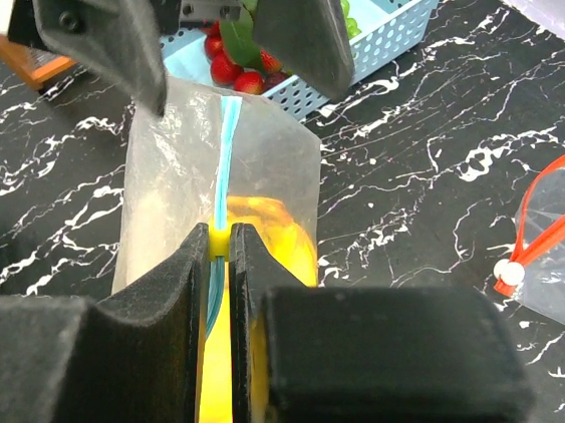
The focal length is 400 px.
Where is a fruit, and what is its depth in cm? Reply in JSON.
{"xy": [225, 71], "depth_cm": 45.1}
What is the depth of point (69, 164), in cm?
47.5
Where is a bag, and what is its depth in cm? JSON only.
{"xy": [530, 277], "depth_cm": 26.2}
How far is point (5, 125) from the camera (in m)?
0.524
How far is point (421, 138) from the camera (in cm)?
40.4
